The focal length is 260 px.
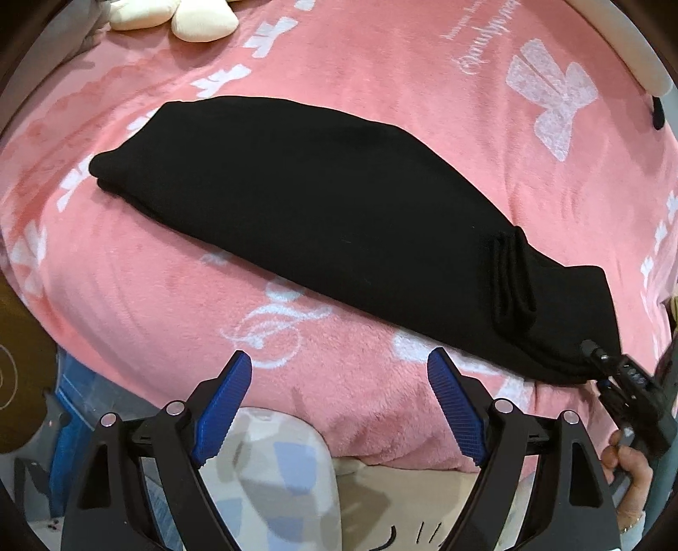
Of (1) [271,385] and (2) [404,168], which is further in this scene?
(2) [404,168]

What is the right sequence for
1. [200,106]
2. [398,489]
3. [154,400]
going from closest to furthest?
[398,489] < [200,106] < [154,400]

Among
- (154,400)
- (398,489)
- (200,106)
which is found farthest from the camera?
(154,400)

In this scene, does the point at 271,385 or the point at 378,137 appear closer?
the point at 271,385

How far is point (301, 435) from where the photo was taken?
0.17 metres

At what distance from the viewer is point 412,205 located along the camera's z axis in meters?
0.23

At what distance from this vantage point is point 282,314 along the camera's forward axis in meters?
0.19

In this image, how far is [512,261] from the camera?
0.698 ft

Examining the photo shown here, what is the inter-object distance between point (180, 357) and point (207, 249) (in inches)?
3.68

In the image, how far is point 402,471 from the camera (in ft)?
0.61

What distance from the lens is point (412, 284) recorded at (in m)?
0.20

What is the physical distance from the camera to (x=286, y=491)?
5.43 inches

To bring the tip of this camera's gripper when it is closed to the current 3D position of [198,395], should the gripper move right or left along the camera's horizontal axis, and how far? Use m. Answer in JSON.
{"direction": "left", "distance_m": 0.050}

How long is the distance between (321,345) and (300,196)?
0.402 ft

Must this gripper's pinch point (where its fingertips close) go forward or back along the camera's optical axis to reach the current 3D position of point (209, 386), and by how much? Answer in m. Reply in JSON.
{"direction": "back", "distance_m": 0.048}

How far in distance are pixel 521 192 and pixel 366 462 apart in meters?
0.48

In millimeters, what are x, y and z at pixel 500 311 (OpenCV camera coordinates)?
(142, 22, 203)

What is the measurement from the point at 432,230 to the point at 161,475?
0.25 metres

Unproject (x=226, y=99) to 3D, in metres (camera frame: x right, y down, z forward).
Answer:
(-0.141, -0.229, 0.239)

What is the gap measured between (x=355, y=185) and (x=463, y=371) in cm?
18.7

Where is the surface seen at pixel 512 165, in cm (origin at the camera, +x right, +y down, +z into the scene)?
(32.6, -22.9, 38.4)

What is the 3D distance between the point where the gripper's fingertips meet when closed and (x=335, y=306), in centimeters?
6.3

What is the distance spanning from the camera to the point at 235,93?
32.5 centimetres

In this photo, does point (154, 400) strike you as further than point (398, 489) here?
Yes

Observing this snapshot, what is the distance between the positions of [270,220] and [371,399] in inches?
6.20

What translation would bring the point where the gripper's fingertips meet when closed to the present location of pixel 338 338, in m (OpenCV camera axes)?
(-0.002, 0.002, 0.055)

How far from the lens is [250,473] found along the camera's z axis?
0.451 feet
